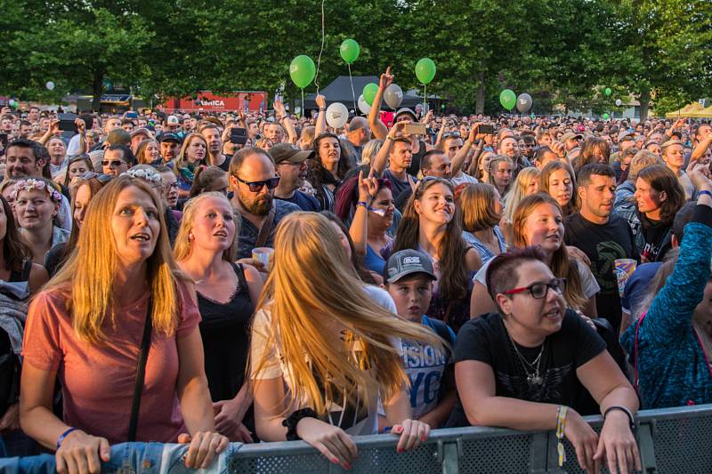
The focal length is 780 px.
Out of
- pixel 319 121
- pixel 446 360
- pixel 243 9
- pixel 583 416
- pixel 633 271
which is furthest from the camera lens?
pixel 243 9

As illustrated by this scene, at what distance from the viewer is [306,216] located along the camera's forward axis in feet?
9.62

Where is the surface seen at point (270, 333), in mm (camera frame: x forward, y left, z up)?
(2818, 312, -352)

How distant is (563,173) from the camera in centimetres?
606

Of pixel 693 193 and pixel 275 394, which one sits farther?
pixel 693 193

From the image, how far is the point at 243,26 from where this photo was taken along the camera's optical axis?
36.3 metres

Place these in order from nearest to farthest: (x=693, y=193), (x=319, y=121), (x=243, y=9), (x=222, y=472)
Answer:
(x=222, y=472) < (x=693, y=193) < (x=319, y=121) < (x=243, y=9)

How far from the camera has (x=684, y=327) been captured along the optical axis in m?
3.17

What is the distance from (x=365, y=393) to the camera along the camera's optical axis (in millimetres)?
2746

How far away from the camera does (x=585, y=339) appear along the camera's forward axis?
3004mm

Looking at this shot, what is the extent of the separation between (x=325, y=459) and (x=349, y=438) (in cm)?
10

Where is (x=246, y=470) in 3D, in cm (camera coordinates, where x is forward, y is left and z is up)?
(242, 34, -73)

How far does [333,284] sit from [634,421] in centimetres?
114

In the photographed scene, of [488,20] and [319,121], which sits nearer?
[319,121]

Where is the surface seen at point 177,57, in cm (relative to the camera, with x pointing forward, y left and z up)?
(3828, 879, 886)

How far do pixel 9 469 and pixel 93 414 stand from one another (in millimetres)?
381

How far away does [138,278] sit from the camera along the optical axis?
283 cm

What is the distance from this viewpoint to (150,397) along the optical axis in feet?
8.96

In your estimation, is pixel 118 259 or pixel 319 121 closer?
pixel 118 259

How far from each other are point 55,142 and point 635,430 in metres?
8.25

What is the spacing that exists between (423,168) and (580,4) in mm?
37857

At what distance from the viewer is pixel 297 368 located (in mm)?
2736

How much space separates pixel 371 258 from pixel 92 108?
116ft
